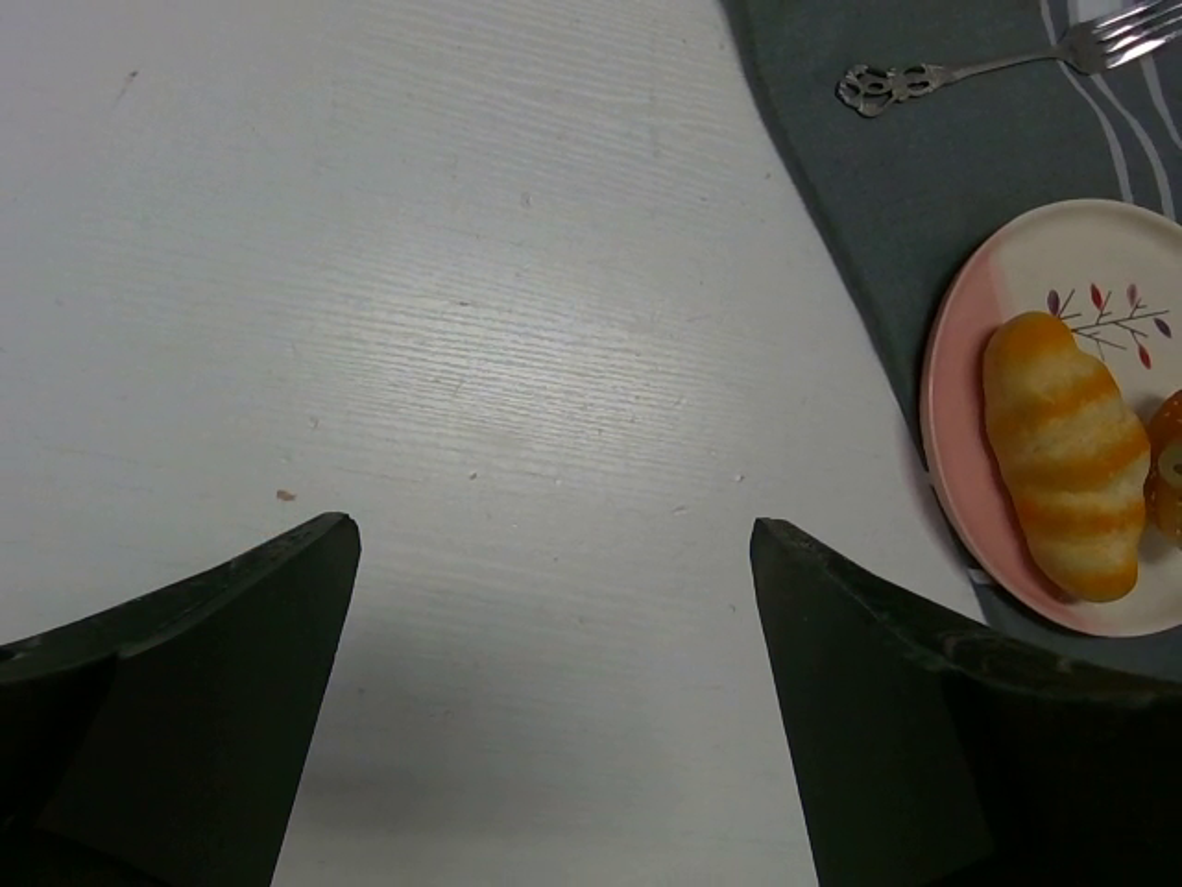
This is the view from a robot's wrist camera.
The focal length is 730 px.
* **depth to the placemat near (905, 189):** 34 centimeters
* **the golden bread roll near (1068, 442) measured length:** 13 centimeters
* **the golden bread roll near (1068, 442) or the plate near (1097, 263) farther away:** the plate
